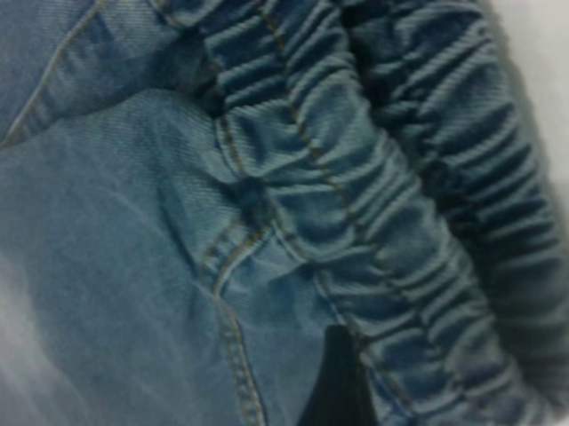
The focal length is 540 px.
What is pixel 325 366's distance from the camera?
0.103 metres

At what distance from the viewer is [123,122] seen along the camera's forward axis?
0.636ft

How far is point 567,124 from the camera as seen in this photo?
0.119 metres

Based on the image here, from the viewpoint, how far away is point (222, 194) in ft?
0.582

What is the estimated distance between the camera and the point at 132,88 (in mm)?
189

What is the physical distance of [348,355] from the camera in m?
0.107

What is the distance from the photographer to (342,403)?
9.0 cm

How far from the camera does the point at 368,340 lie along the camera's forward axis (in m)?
0.147
